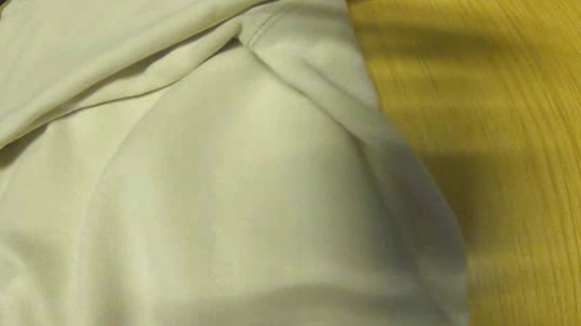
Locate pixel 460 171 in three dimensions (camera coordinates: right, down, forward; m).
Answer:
(0.067, 0.001, 0.125)

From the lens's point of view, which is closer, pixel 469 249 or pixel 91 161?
pixel 469 249

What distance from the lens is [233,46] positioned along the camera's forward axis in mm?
150

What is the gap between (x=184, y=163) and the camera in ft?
0.439

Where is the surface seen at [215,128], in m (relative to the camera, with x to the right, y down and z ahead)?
(-0.030, -0.016, 0.137)

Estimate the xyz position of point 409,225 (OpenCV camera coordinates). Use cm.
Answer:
(4.2, 2.4, 11.4)

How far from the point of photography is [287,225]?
118 millimetres

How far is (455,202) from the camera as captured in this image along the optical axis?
4.82 inches

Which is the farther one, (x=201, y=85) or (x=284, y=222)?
(x=201, y=85)

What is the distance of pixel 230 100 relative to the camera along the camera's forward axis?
14.0cm

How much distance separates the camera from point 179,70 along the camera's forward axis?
150 millimetres

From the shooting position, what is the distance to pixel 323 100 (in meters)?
0.130

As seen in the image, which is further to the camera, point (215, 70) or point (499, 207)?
point (215, 70)

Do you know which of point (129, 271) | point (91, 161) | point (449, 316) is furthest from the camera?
point (91, 161)

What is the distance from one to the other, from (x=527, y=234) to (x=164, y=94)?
0.171 m

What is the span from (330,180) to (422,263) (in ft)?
0.154

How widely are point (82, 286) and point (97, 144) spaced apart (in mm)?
75

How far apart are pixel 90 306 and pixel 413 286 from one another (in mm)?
136

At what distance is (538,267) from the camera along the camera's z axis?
0.107 meters

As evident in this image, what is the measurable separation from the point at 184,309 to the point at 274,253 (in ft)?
0.145

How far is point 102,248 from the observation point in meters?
0.130

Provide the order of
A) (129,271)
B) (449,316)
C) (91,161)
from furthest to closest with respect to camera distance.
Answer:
(91,161) > (129,271) > (449,316)

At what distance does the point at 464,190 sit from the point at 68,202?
0.595ft
